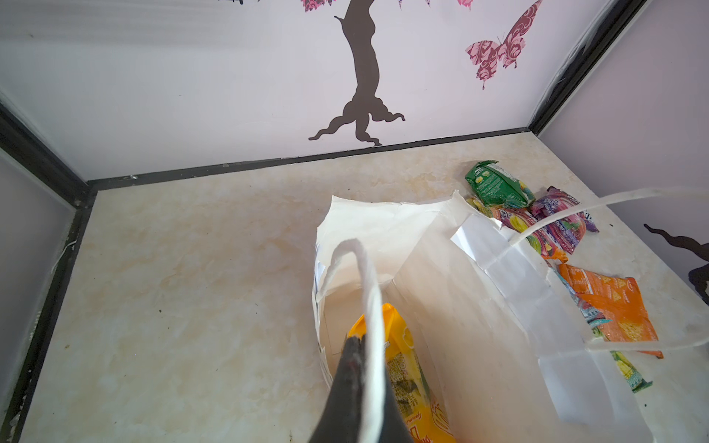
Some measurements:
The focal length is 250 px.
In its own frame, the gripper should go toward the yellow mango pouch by 70 mm right and 209 mm down.
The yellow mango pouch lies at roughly 265 mm from the camera.
